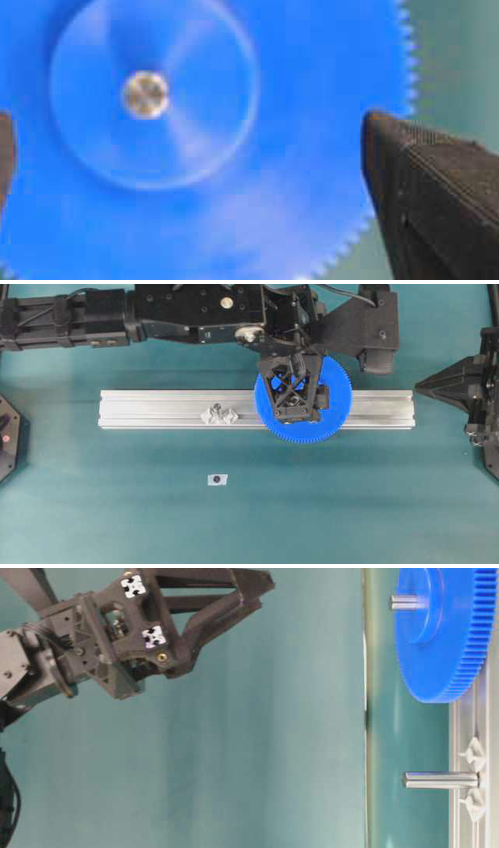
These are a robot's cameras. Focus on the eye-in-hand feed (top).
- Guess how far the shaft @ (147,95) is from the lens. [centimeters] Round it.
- 26cm
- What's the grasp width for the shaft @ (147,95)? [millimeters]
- 12mm
